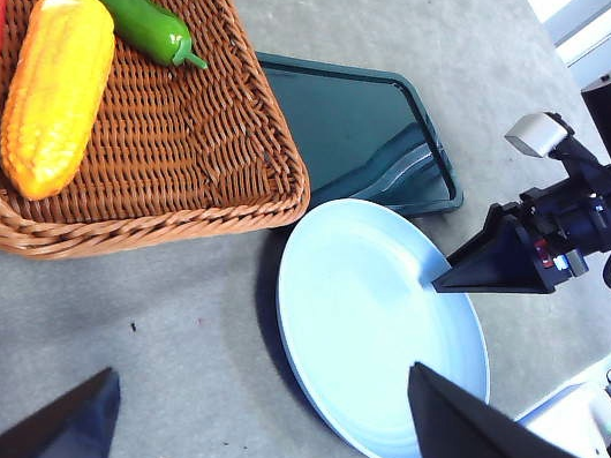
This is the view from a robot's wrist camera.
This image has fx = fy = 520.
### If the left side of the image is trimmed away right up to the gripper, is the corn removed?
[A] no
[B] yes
[B]

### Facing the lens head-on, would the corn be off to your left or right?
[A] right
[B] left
[A]

